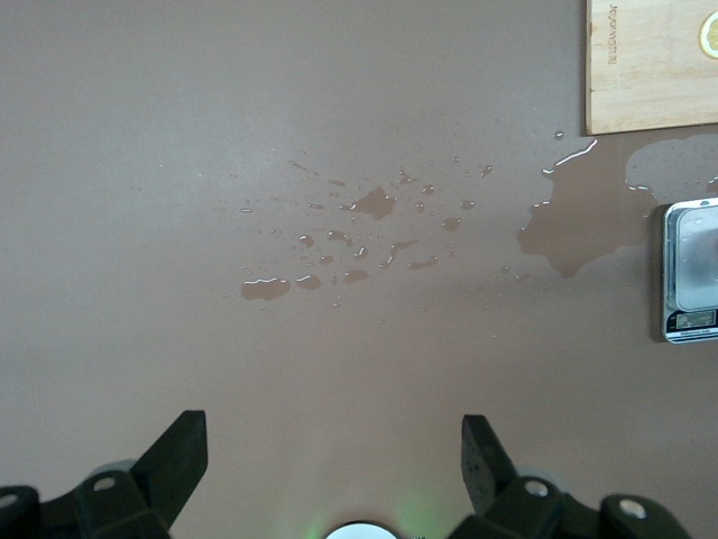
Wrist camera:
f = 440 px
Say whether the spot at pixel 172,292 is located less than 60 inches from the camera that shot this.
yep

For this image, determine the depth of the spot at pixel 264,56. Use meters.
0.569 meters

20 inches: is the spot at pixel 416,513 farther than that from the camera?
yep

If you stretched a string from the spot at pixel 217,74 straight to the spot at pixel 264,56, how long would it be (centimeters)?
6.7 centimeters

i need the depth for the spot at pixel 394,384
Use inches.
26.1 inches

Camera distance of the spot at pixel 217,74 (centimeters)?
57.4 centimeters

